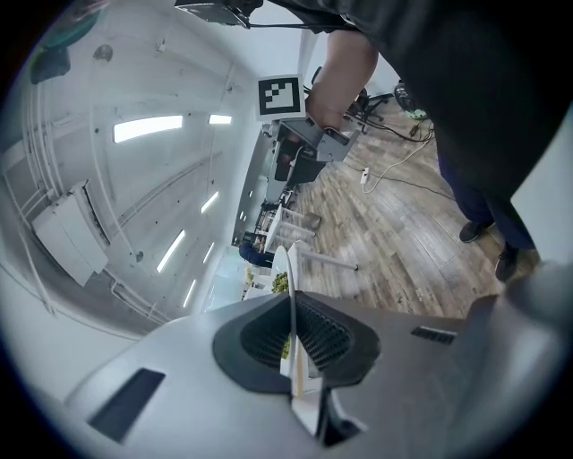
Q: depth of the spot at pixel <275, 189>
A: Around 21 cm.
Q: Q: distance between the spot at pixel <297, 272> and the spot at pixel <327, 175>?
A: It's about 255 cm.
Q: If you measured from the camera, would the spot at pixel <193, 136> or the spot at pixel <212, 171> be closer?
A: The spot at pixel <193, 136> is closer to the camera.
Q: Depth-wise, which is further back, the spot at pixel <361, 160> or the spot at pixel <181, 202>?
A: The spot at pixel <181, 202> is more distant.
Q: What is the distance between the camera and the spot at pixel <327, 175>?
A: 281 cm.
